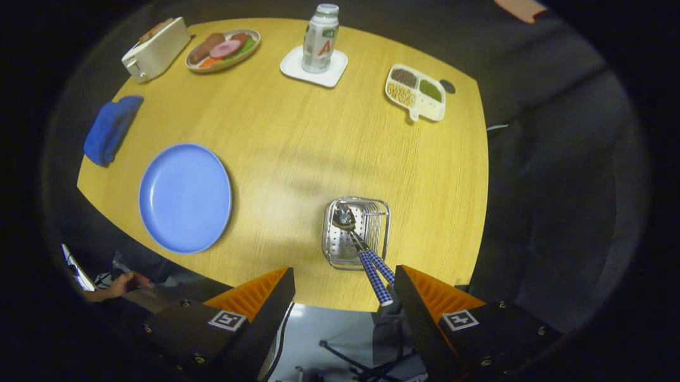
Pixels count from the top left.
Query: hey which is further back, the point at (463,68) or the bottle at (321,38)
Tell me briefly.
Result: the point at (463,68)
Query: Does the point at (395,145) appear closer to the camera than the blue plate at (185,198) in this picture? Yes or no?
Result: No.
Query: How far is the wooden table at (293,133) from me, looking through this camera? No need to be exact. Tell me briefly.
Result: 35 cm, roughly.
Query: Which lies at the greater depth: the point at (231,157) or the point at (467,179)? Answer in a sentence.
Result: The more distant is the point at (467,179).
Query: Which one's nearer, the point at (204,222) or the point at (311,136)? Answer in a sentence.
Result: The point at (204,222) is in front.
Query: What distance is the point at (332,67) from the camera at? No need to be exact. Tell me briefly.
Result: About 39 cm.
